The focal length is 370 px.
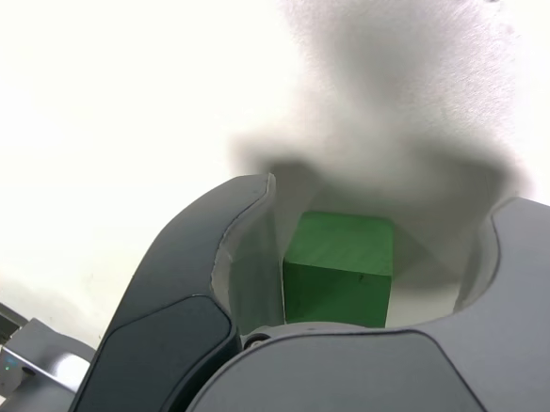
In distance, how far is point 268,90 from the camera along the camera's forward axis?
14.4 centimetres

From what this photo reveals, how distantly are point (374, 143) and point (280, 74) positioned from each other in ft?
0.146

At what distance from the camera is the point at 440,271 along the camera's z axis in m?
0.163

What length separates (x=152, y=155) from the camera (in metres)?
0.176

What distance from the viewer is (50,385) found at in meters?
0.272

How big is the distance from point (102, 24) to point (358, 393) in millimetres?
162

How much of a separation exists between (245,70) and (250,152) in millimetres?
34

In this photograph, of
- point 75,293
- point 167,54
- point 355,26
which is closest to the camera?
point 355,26

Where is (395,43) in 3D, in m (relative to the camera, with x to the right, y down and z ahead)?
(0.040, -0.054, 0.124)

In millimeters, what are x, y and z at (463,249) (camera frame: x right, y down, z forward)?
(79, 18, 154)

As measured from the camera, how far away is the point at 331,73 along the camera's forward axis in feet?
0.441

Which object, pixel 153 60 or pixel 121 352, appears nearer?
pixel 121 352

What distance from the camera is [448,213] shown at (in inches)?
5.86

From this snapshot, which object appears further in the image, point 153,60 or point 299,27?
point 153,60

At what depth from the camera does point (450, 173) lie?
0.140 metres

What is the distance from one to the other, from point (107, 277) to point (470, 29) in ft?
0.758

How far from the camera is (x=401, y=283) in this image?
6.76 inches

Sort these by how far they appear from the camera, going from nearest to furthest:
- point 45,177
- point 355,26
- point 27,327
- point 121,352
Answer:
point 121,352, point 355,26, point 45,177, point 27,327

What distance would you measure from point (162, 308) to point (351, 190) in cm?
10.2

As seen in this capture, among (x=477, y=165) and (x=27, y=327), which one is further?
(x=27, y=327)

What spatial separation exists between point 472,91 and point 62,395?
32.6 cm

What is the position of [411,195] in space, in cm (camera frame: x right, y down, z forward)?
(5.5, -0.4, 15.0)

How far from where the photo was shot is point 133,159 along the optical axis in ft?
0.591
